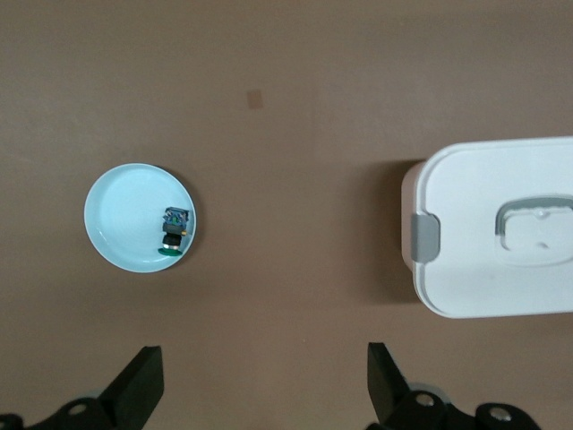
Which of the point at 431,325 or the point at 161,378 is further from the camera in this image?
the point at 431,325

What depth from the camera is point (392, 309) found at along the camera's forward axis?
2.078 ft

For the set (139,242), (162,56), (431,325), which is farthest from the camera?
(431,325)

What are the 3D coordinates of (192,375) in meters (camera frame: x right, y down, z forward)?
(-0.180, 0.293, 0.645)

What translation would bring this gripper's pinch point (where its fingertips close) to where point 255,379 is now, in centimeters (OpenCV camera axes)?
(-5.3, 23.9, 48.5)

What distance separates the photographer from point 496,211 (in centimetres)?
45.3

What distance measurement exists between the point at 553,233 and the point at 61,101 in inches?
30.04

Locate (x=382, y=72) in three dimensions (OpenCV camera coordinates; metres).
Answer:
(0.153, -0.241, 0.566)

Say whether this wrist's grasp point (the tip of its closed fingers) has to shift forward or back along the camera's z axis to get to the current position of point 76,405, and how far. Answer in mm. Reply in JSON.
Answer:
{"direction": "back", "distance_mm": 61}

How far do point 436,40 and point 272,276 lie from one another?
479 millimetres

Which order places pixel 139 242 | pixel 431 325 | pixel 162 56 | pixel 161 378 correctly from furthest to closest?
pixel 431 325 → pixel 139 242 → pixel 162 56 → pixel 161 378

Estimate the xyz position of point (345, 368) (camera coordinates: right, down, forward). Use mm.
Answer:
(105, 281, 650)

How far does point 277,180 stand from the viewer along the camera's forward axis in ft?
1.937

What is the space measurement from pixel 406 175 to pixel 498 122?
19.0 centimetres

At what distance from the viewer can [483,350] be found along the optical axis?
0.651 metres

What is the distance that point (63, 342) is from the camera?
628mm

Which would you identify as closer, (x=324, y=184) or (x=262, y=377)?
(x=324, y=184)

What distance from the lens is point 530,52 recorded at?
0.566 metres

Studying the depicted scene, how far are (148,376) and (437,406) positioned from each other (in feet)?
0.343

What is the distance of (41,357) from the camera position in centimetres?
63.1

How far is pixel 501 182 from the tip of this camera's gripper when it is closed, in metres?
0.416

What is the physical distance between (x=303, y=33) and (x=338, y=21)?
5.9 centimetres

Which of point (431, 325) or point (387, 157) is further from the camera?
point (431, 325)

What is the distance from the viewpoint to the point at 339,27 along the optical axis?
553mm

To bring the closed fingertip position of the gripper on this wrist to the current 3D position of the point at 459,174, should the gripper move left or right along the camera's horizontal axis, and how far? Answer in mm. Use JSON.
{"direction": "right", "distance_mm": 229}

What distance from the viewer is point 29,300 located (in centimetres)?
61.3

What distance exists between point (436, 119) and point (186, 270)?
0.502 metres
